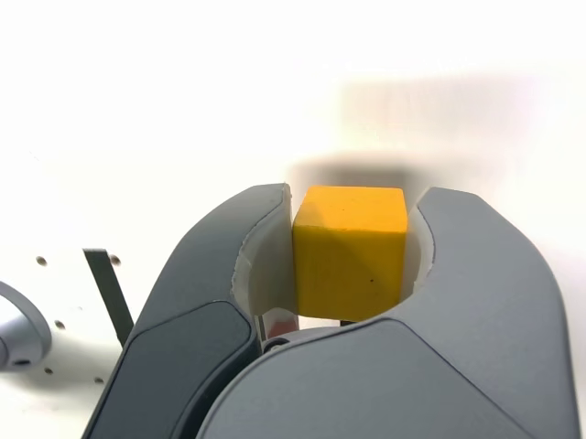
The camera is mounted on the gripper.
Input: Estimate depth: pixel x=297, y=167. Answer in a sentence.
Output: The camera sees pixel x=297, y=167 at a depth of 8.6 inches.
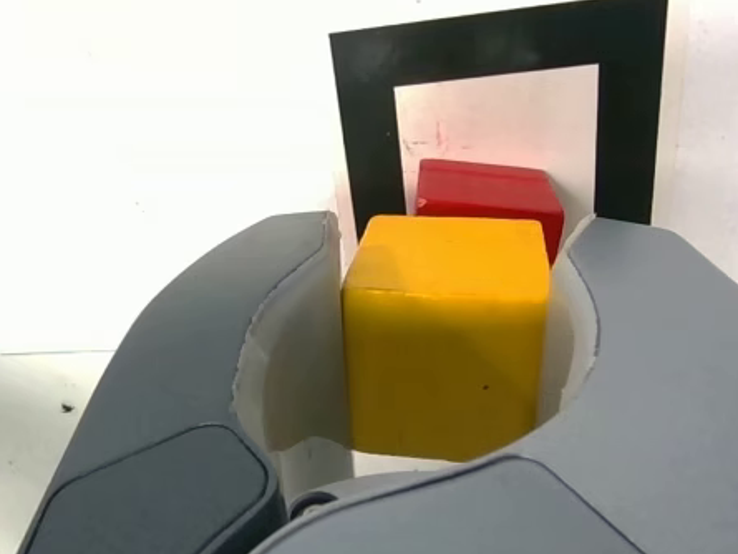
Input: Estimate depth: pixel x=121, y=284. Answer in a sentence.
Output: The camera sees pixel x=121, y=284 at a depth of 9.6 inches.
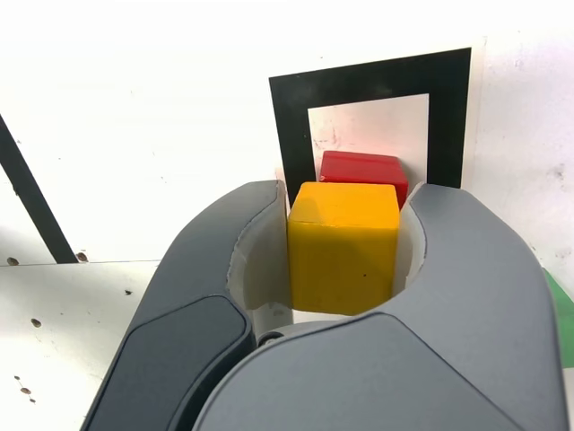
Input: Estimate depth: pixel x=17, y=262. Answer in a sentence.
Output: The camera sees pixel x=17, y=262 at a depth of 10.8 inches.
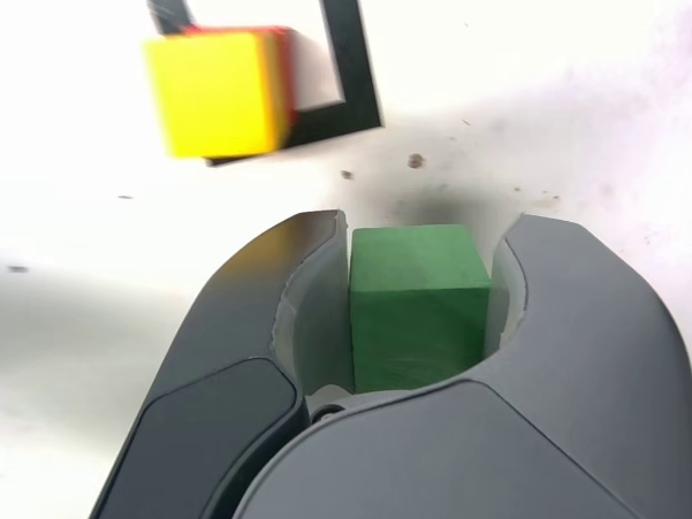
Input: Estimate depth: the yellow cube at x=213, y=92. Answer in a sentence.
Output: The camera sees the yellow cube at x=213, y=92 at a depth of 6.1 inches.
